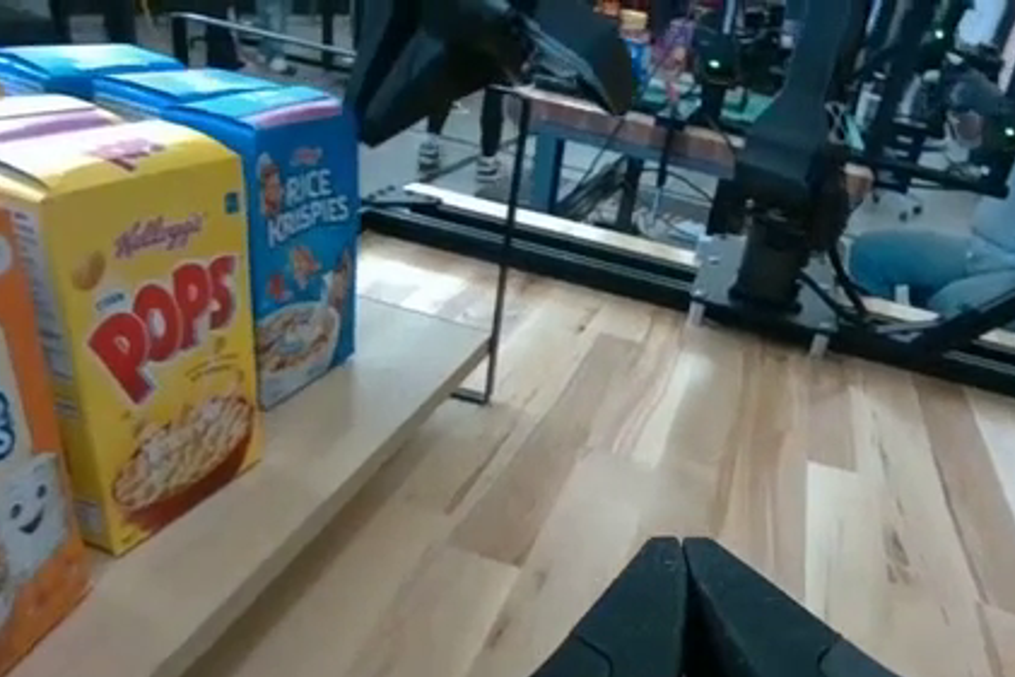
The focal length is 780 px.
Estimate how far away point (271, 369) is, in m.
0.348
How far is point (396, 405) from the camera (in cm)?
37.7
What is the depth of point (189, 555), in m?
0.267
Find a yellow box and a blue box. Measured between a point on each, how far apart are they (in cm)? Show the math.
Yellow box: at (121, 193), depth ≈ 21.9 cm
Blue box: at (30, 68), depth ≈ 31.0 cm
Difference across the image ≈ 12.4 cm
Depth difference = 31.0 − 21.9 = 9.1 cm
Straight-line distance = √(difference across the image² + depth difference²) = √(12.4² + 9.1²) = 15.4 cm
